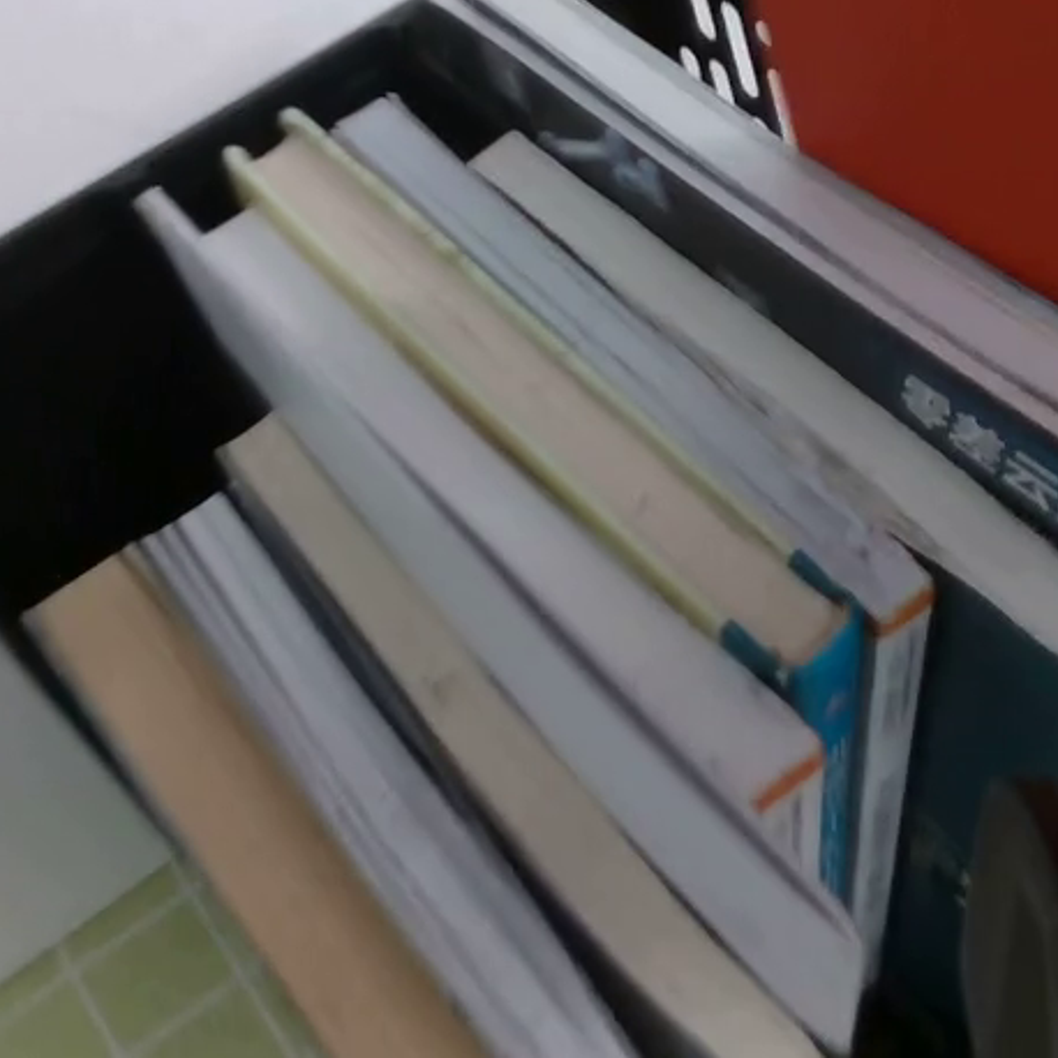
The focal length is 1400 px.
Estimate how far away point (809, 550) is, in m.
0.238
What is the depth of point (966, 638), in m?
0.242
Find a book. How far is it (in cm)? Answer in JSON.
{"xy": [132, 659], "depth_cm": 31.4}
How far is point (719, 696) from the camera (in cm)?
23.1
